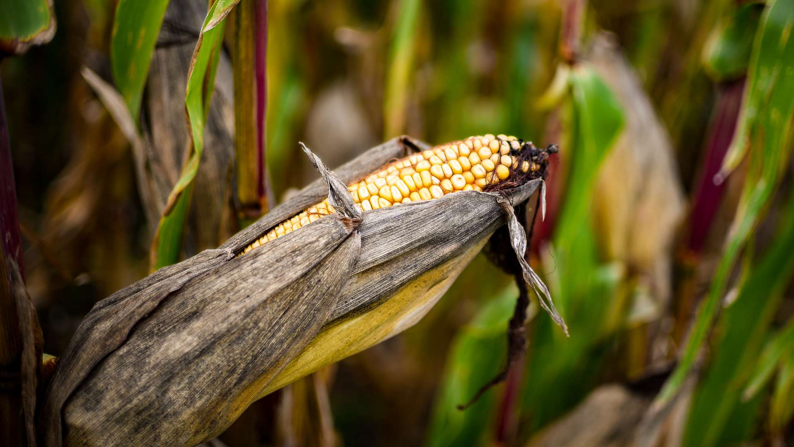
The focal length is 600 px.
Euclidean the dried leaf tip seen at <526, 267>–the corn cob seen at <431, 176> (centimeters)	6
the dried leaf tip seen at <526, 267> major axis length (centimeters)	7
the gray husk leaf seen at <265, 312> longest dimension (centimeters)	22
